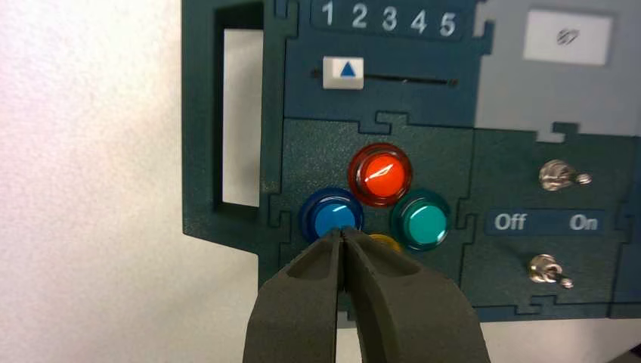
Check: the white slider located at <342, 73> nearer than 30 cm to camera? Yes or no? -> yes
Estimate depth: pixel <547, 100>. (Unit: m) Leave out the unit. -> 0.176
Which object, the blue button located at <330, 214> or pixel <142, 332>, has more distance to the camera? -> pixel <142, 332>
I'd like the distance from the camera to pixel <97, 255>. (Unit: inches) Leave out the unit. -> 9.4
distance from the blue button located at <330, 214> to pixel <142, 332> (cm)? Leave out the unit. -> 19.7
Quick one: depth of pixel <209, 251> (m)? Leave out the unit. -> 0.249
